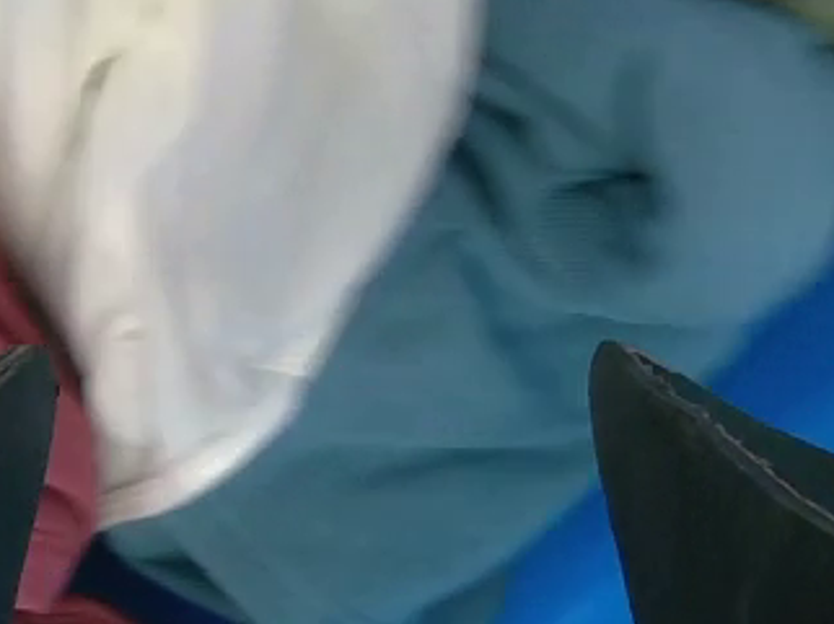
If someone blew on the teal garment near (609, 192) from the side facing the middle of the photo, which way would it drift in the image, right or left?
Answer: Right
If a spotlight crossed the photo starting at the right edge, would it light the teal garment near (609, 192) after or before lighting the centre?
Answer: Before
